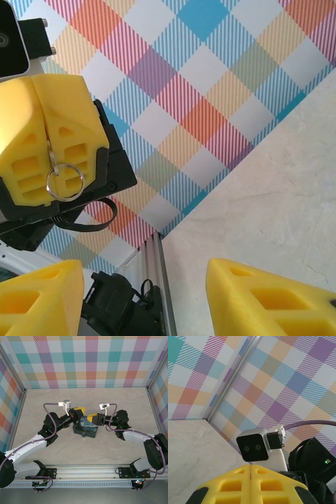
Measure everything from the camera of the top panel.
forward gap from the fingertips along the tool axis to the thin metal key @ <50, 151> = 27 mm.
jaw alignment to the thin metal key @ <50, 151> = 35 mm to the left / 33 mm up.
